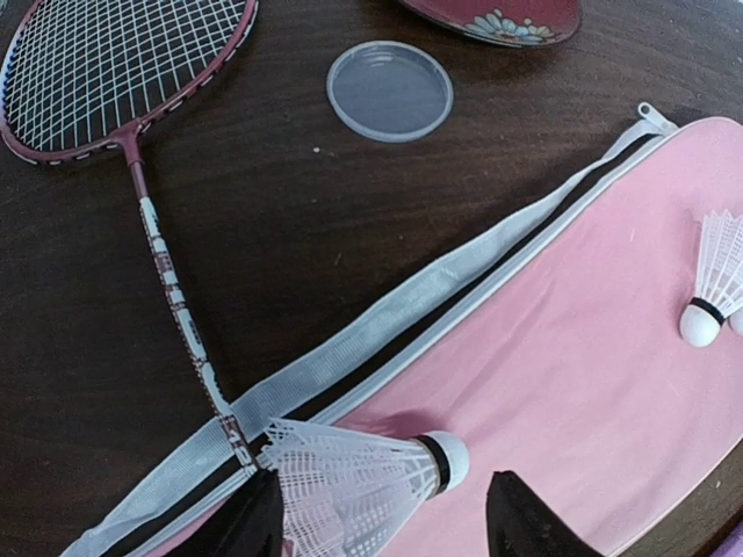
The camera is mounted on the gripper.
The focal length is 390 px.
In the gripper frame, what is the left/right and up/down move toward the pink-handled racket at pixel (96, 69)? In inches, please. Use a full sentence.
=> It's 6.9 inches left and 5.5 inches up in the gripper's frame.
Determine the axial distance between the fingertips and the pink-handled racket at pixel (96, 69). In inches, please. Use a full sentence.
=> Along the gripper's pointing direction, the pink-handled racket at pixel (96, 69) lies ahead of the fingertips by 5.7 inches.
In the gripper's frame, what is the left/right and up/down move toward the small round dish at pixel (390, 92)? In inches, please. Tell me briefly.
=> Move the gripper 0.1 inches right and 4.1 inches up.
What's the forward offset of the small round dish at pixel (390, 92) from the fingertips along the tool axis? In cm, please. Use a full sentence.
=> For the fingertips to be even with the small round dish at pixel (390, 92), the arm must advance 15.7 centimeters.
